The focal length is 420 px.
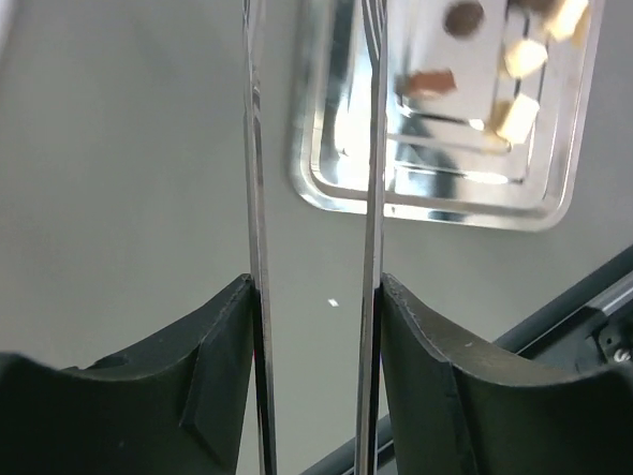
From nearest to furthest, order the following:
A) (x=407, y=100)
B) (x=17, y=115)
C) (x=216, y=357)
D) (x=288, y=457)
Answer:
(x=216, y=357) < (x=17, y=115) < (x=407, y=100) < (x=288, y=457)

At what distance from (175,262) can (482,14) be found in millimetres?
319

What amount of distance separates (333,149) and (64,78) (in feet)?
0.648

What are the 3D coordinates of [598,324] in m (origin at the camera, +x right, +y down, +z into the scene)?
(0.274, 0.084, 0.406)

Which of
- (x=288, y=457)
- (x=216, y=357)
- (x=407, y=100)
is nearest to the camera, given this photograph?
(x=216, y=357)

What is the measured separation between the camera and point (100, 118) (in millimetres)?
293

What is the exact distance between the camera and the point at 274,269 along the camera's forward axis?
33.5cm

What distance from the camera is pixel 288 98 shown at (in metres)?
0.318

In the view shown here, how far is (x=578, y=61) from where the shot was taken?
0.364 meters

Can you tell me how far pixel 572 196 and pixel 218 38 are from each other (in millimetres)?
338

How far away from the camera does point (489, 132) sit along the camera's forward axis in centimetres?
35.7

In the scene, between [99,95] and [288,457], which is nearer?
[99,95]

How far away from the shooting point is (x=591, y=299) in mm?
413

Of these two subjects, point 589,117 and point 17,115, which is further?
point 589,117

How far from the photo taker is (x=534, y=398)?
0.044 m

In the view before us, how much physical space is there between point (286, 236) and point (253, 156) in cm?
6.8

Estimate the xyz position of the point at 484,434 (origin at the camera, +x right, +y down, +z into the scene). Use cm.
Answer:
(2.2, 2.6, 5.5)

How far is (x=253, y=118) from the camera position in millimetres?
314

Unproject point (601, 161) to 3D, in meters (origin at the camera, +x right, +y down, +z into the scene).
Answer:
(0.266, -0.071, 0.387)

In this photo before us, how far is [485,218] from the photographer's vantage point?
361 millimetres

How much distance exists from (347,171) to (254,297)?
0.698ft

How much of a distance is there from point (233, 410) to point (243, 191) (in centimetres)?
22.9

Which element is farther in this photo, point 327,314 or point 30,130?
point 327,314
